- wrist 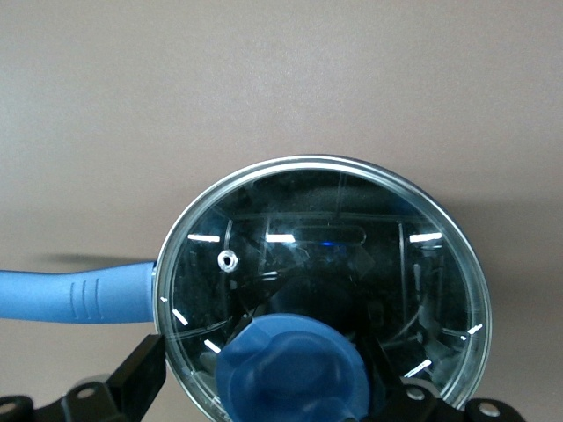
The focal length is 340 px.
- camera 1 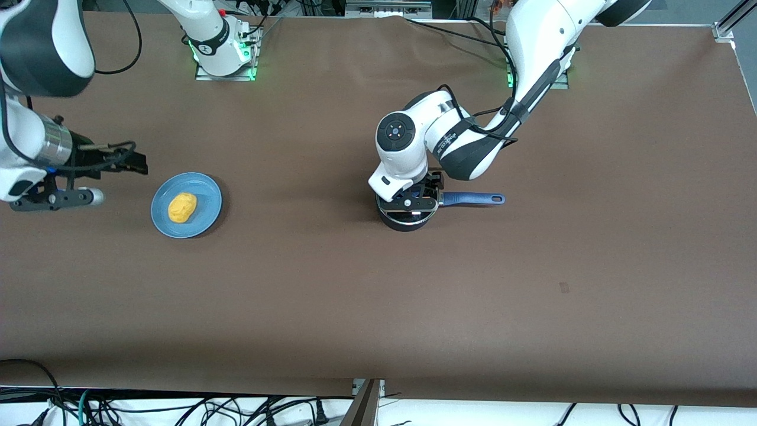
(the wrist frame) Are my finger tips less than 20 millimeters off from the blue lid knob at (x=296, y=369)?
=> Nope.
